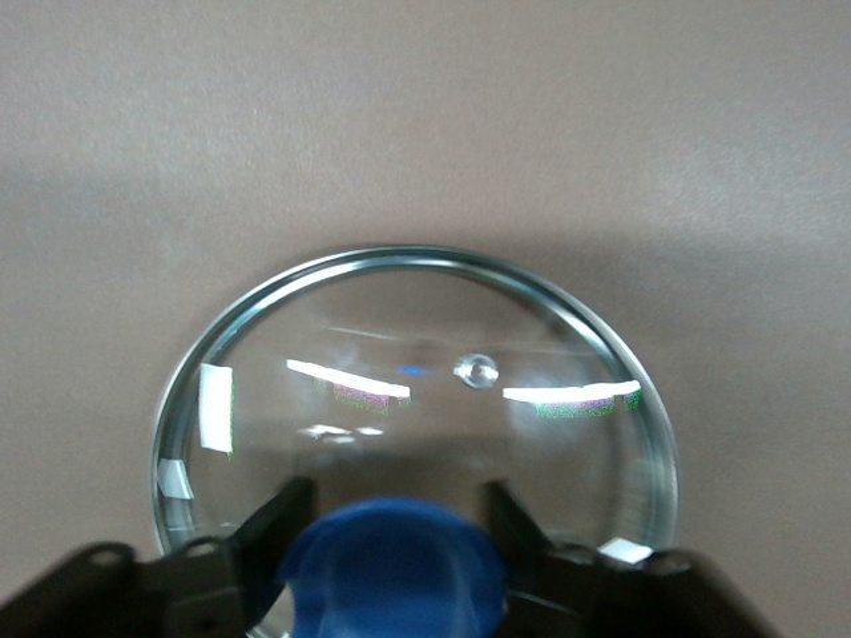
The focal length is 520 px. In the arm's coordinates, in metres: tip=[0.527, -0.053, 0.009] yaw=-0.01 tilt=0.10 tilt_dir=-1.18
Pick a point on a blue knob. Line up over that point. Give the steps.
Blue knob: pixel (394, 565)
Spot straight below the gripper: (397, 519)
Gap right in the image ≈ 0.001 m
Gap up in the image ≈ 0.014 m (measured in the arm's xy plane; from this camera angle, the point appears below the landing spot)
Image right, in the arm's axes = (cos(yaw), sin(yaw)) = (cos(-0.01), sin(-0.01)) = (1.000, -0.010)
Image up, in the arm's axes = (-sin(yaw), cos(yaw)) = (0.010, 1.000)
Move = gap right × image right + gap up × image up = 0.001 × (1.000, -0.010) + 0.014 × (0.010, 1.000) = (0.001, 0.014) m
Goal = tip + move = (0.527, -0.053) + (0.001, 0.014) = (0.528, -0.039) m
Length of the move = √(0.001² + 0.014²) = 0.014 m
Lined up before the move (within 0.02 m)? 0.014 < 0.02, so yes
